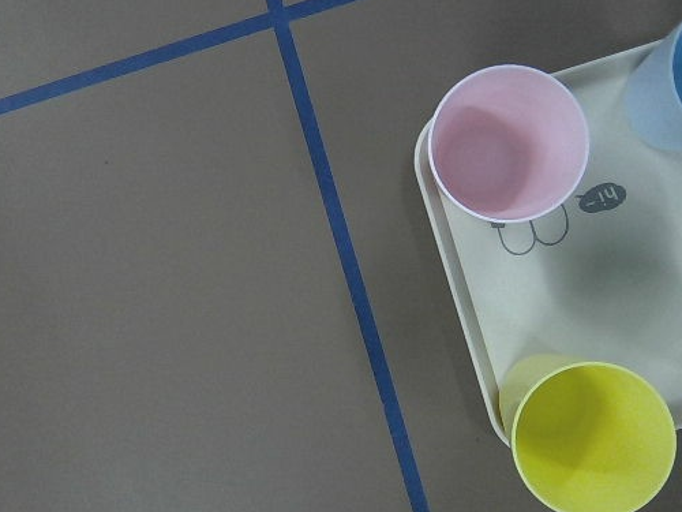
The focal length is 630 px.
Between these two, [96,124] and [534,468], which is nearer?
[534,468]

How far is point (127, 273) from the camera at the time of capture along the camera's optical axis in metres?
0.407

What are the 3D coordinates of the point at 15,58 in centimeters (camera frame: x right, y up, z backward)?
(-21.5, 13.1, -40.7)

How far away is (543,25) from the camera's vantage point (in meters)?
0.394

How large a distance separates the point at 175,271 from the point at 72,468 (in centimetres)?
14.7

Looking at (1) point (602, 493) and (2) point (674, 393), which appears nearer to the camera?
(1) point (602, 493)

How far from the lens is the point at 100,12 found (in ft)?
1.326

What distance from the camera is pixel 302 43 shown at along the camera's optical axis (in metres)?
0.400

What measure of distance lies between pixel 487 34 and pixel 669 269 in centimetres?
18.0

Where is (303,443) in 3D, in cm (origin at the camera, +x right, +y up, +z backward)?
(-2.4, -11.9, -40.5)

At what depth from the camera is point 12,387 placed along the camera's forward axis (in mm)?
412

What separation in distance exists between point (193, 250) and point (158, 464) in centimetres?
14.1

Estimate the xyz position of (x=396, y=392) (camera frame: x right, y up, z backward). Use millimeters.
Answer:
(34, -86, -402)

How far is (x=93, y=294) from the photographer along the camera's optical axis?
1.340ft

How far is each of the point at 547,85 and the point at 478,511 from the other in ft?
0.846

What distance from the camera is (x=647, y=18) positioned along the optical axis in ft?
1.283

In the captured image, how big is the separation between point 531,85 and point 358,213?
0.129 meters

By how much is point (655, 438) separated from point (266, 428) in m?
0.220

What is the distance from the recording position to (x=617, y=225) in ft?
1.288

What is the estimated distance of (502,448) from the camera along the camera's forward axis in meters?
0.400

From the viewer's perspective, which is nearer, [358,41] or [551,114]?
[551,114]
